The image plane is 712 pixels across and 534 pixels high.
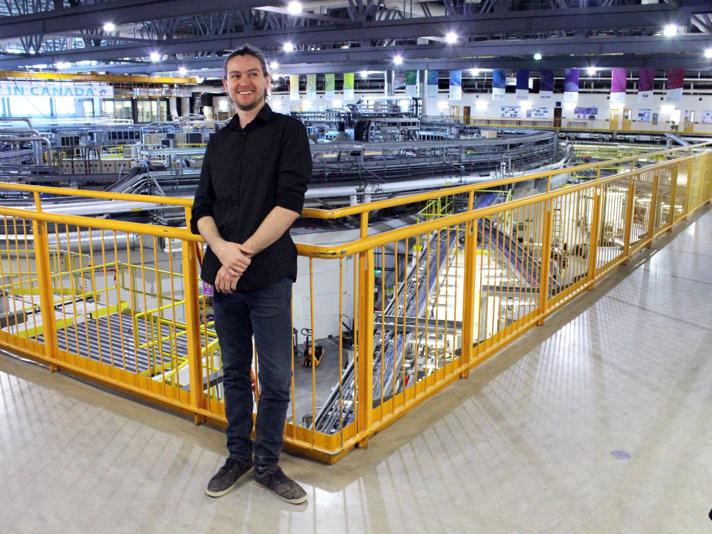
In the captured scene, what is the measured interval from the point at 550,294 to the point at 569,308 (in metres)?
0.26

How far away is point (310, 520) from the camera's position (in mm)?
2654

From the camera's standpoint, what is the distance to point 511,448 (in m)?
3.26

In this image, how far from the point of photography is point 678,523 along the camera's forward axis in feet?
8.68

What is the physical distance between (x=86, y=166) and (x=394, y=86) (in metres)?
22.8

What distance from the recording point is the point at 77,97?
1389 inches

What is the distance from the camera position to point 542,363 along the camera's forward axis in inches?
176

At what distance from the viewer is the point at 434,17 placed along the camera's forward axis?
15.3 m

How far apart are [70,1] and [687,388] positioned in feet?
57.1

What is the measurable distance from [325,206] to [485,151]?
664 centimetres

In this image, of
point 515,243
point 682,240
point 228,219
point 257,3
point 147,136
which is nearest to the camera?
point 228,219

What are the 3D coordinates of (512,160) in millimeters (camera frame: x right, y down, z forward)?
(5438, -3695, 21192)

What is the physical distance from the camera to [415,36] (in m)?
16.2

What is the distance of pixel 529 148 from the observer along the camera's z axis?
2240cm

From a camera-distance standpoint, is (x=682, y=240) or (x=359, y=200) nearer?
(x=682, y=240)

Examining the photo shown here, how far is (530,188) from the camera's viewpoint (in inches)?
846

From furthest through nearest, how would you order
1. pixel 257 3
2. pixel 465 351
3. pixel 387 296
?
pixel 387 296 → pixel 257 3 → pixel 465 351

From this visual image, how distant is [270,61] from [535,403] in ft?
77.5

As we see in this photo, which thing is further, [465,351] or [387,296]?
[387,296]

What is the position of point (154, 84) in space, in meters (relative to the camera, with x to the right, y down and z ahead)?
(-13.39, -12.16, 40.70)

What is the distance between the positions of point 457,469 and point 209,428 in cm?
142

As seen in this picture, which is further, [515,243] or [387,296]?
[387,296]

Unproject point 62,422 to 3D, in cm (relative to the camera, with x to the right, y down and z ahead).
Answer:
(-171, 91, 357)
